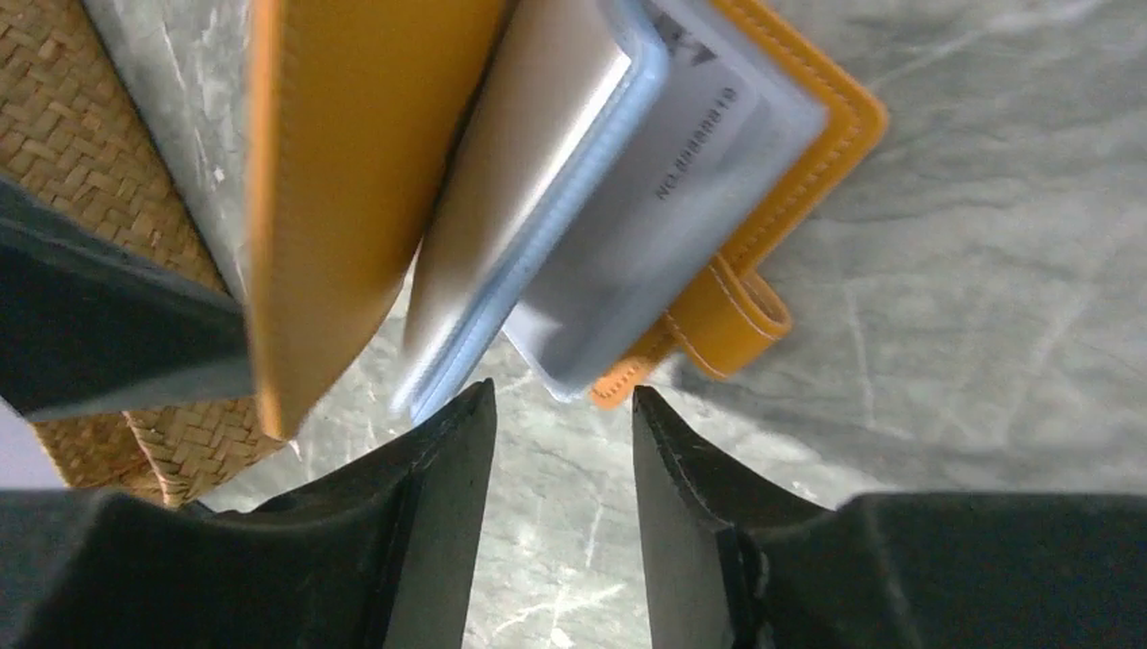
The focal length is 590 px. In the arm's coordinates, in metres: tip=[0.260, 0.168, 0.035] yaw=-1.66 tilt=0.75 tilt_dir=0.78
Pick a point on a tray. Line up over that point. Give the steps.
Tray: pixel (81, 149)
Going straight down, the gripper lands at: (568, 390)
Offset right in the image ≈ -0.254 m
Offset up in the image ≈ 0.046 m
Image right, in the arm's axes = (cos(yaw), sin(yaw)) = (cos(-1.66), sin(-1.66)) = (-0.089, -0.996)
Image up, in the arm's axes = (-sin(yaw), cos(yaw)) = (0.996, -0.089)
Move = offset right * image right + offset up * image up = -0.254 * (-0.089, -0.996) + 0.046 * (0.996, -0.089) = (0.068, 0.249) m
Target = tip + move = (0.260, 0.168) + (0.068, 0.249) = (0.328, 0.417) m
Length of the move = sqrt(0.068^2 + 0.249^2) = 0.258 m
Lined up to begin with (within 0.02 m)? 0.258 >= 0.02, so no
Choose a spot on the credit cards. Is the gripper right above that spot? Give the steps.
Credit cards: pixel (676, 189)
Going straight down, the gripper lands at: (568, 390)
Offset right in the image ≈ 0.027 m
Offset up in the image ≈ 0.055 m
Image right, in the arm's axes = (cos(yaw), sin(yaw)) = (cos(-1.66), sin(-1.66)) = (-0.089, -0.996)
Image up, in the arm's axes = (-sin(yaw), cos(yaw)) = (0.996, -0.089)
Move = offset right * image right + offset up * image up = 0.027 * (-0.089, -0.996) + 0.055 * (0.996, -0.089) = (0.052, -0.032) m
Target = tip + move = (0.260, 0.168) + (0.052, -0.032) = (0.312, 0.136) m
Length of the move = sqrt(0.052^2 + (-0.032)^2) = 0.061 m
Lined up (within 0.02 m)? 0.061 >= 0.02, so no
